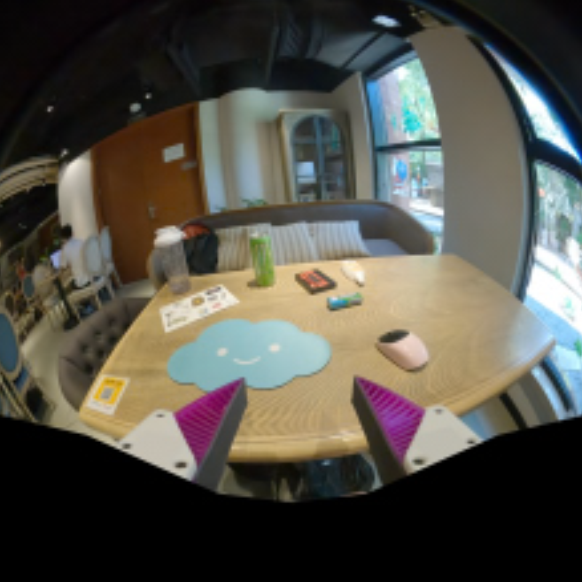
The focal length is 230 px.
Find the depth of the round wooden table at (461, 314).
17.8 inches
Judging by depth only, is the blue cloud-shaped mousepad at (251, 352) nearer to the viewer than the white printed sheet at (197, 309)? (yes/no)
yes
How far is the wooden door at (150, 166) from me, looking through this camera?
96.5 inches
